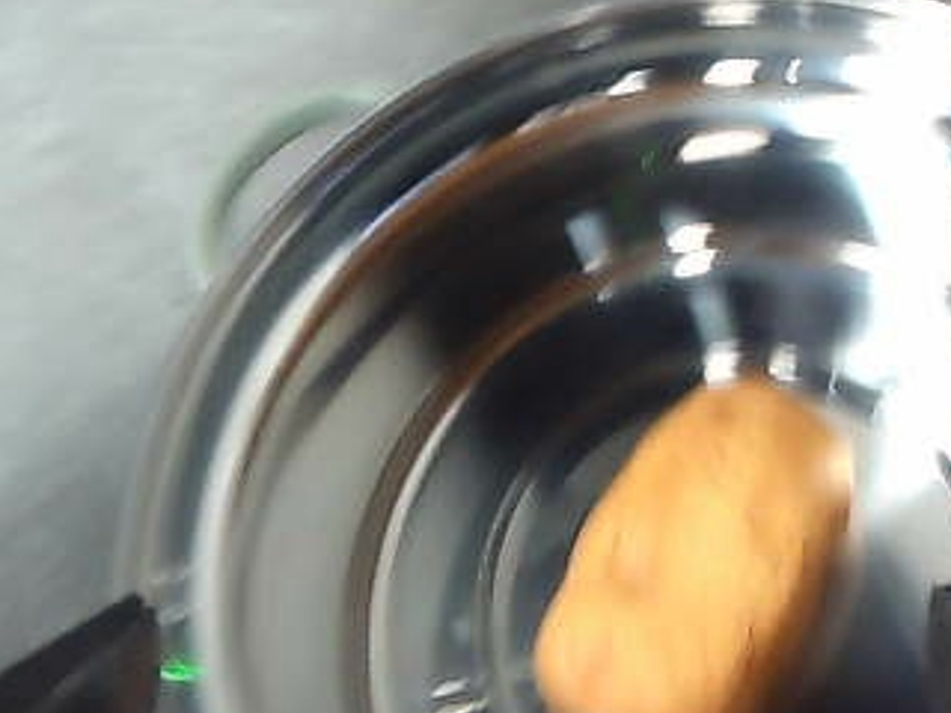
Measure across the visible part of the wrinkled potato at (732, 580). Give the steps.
Actual span ≈ 5.4 cm
Edges: (588, 520), (815, 616)
Apparent span = sqrt((815 - 588)^2 + (616 - 520)^2) = 246 px
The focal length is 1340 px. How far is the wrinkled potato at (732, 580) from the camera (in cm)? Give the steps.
Distance = focal length * actual span / apparent span = 1340 * 5.4 / 246 = 29.4 cm
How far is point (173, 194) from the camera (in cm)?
51.3
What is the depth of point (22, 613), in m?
0.446
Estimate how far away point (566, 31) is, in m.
0.317
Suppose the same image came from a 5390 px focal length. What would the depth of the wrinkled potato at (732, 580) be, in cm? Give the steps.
Distance = focal length * actual span / apparent span = 5390 * 5.4 / 246 = 118.3 cm
